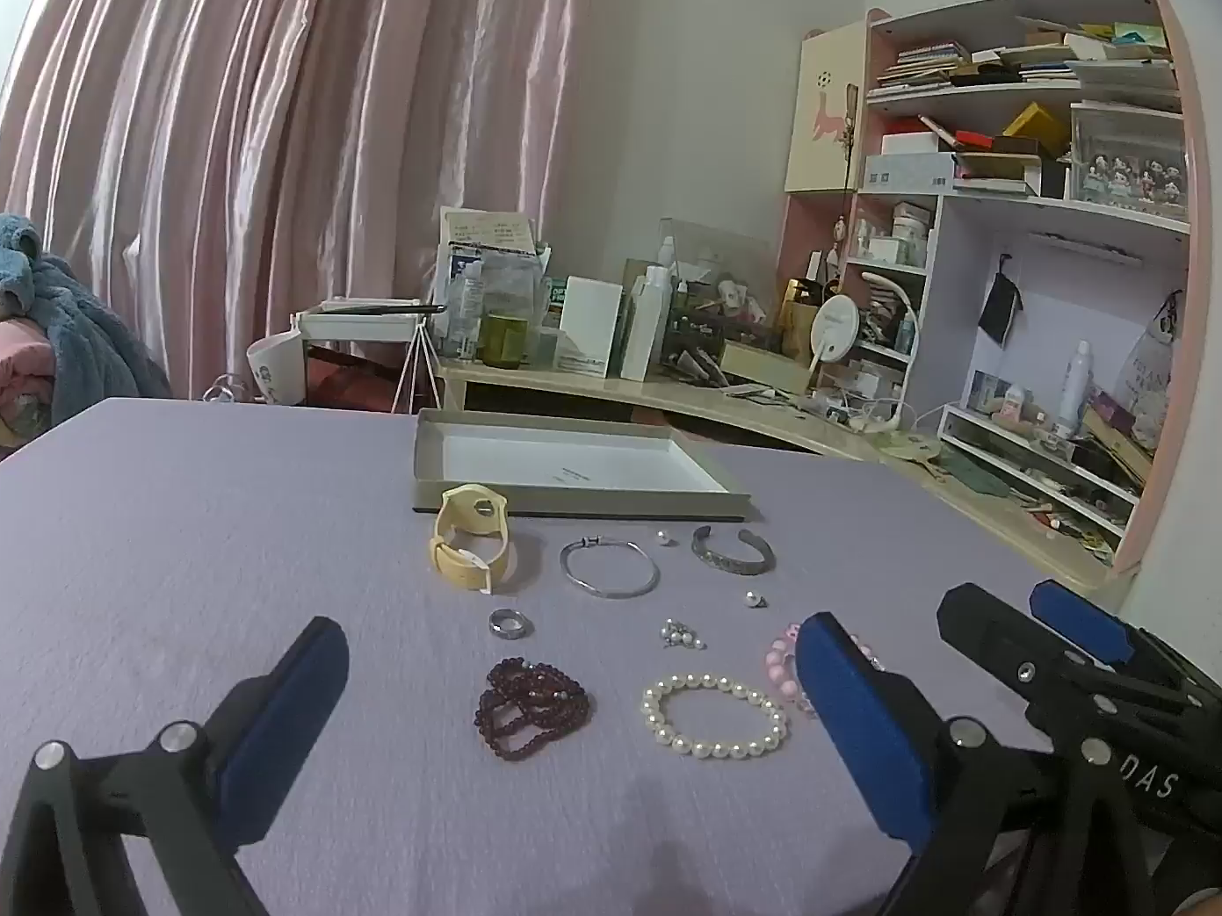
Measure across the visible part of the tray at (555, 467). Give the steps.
Actual size ~ 30.7 cm
Edges: (414, 459), (722, 471)
Apparent size = sqrt((722 - 414)**2 + (471 - 459)**2) = 308 px
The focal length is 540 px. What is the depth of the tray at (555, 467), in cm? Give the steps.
Distance from the camera = focal length * actual size / apparent size = 540 * 30.7 / 308 = 53.8 cm
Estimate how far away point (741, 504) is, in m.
0.476
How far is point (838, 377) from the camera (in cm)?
120.4
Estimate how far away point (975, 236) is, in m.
0.893
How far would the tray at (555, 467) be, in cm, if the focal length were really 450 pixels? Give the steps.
Distance from the camera = focal length * actual size / apparent size = 450 * 30.7 / 308 = 44.9 cm
